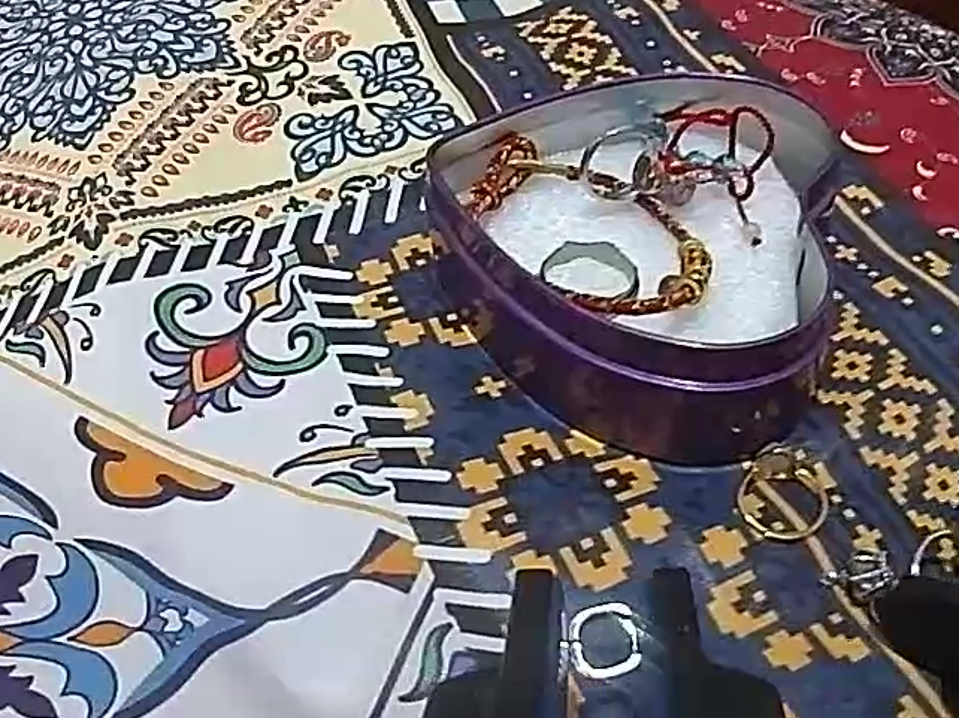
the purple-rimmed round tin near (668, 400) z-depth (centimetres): 17.9
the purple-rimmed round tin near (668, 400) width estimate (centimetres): 8.4
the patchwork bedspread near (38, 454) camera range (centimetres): 17.3
